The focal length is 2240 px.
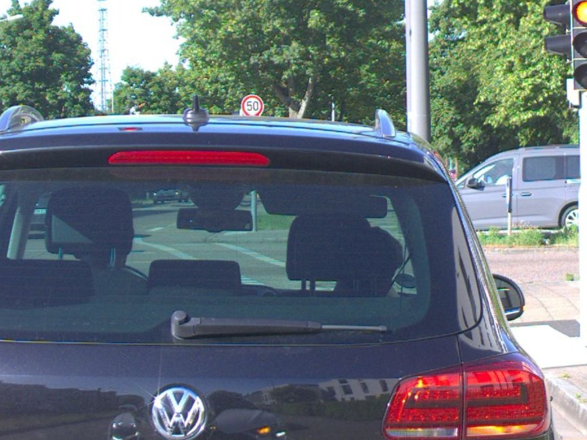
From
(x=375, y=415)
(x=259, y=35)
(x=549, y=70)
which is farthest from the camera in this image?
(x=259, y=35)

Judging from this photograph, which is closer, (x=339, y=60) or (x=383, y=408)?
(x=383, y=408)

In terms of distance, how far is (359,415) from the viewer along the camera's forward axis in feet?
15.4

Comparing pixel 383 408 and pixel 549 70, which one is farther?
pixel 549 70

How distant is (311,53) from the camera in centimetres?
6731

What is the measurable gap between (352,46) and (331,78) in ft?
4.92

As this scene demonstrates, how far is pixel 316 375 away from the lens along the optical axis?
472 cm

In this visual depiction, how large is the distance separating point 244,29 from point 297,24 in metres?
1.64

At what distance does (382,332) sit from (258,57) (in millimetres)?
63617

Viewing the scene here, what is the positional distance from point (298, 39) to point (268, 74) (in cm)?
142

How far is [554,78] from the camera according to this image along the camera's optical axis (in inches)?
1926

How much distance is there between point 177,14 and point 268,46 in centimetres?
334

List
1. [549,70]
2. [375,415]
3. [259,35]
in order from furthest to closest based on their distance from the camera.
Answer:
[259,35] > [549,70] > [375,415]

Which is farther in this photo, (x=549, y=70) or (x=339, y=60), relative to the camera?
(x=339, y=60)

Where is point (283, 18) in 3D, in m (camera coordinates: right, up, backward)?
(-0.31, 6.11, -68.30)

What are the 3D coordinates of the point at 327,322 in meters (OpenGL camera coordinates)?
(0.07, -0.21, -4.72)

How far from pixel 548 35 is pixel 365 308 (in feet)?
148

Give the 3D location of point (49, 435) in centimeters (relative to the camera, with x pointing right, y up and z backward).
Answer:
(-50, -44, -466)

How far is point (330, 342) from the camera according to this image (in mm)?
4830

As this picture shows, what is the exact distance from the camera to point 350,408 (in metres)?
4.67

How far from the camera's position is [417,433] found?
470cm

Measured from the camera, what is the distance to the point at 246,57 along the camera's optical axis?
73.6 m

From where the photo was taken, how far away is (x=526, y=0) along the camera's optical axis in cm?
5086
